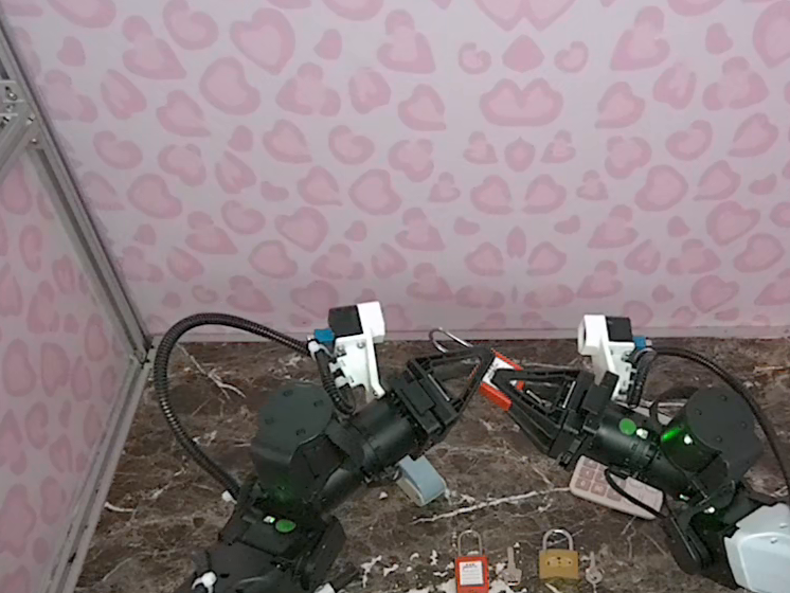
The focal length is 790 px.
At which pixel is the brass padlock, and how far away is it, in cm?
(566, 564), 96.7 cm
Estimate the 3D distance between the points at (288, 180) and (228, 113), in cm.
11.3
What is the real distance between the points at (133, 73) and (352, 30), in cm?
26.9
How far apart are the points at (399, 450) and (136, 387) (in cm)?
71.5
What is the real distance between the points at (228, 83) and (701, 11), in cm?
56.1
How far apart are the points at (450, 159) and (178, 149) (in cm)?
35.1
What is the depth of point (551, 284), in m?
1.198
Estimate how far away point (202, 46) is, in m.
0.921
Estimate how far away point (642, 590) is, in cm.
95.7
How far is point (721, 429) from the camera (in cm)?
62.7
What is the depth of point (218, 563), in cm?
57.0
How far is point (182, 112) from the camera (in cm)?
98.5
